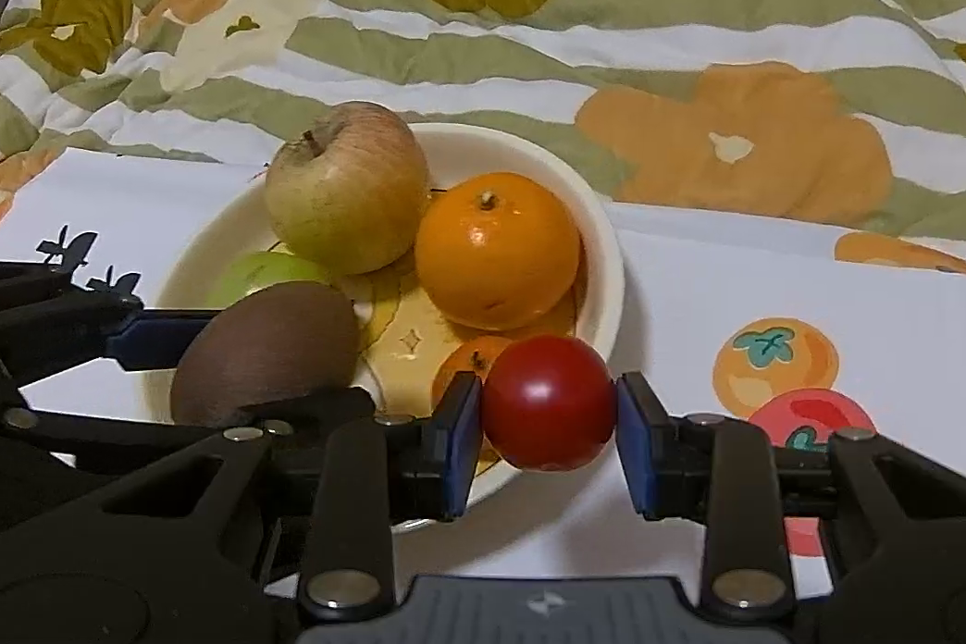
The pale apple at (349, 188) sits 26 cm from the camera.
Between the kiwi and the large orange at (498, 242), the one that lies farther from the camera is the large orange.
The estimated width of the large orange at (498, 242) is 6 cm.
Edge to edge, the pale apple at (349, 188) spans 7 cm.
